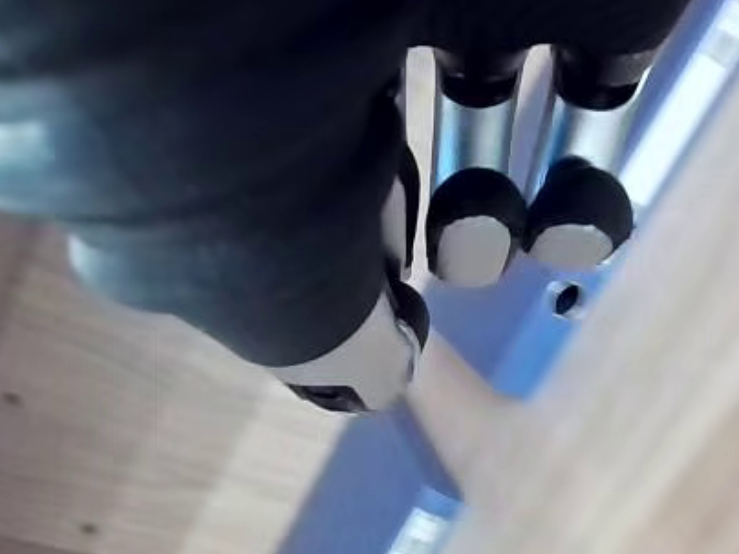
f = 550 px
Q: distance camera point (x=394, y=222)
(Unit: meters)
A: I'd say 0.100 meters.
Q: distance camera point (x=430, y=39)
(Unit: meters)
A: I'd say 0.086 meters.
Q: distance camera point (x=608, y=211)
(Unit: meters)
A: I'd say 0.121 meters.
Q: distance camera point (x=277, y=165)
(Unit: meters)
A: I'd say 0.057 meters.
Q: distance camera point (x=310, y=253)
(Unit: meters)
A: I'd say 0.069 meters.
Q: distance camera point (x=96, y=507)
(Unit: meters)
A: I'd say 0.530 meters.
